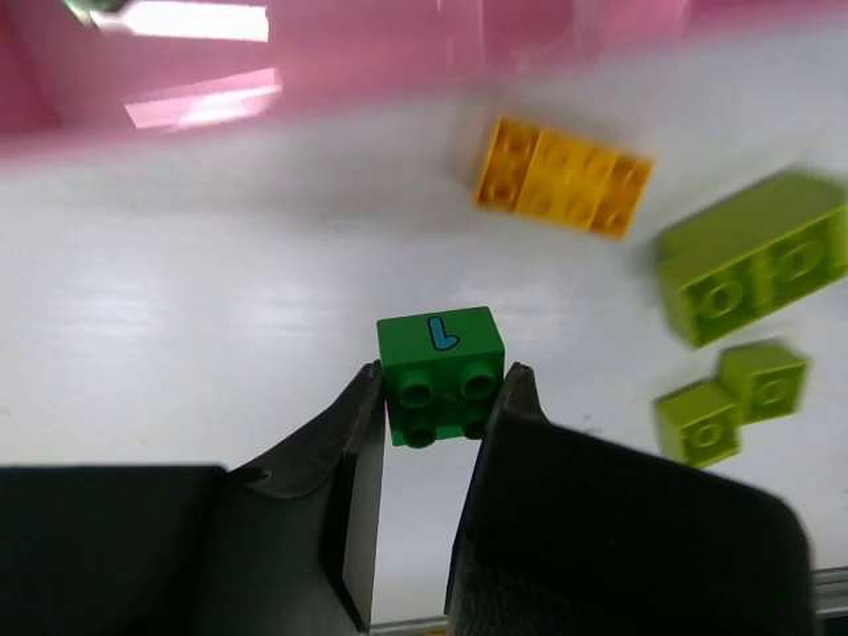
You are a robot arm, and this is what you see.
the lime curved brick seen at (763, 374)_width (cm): 3.7
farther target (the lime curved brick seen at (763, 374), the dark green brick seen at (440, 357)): lime curved brick
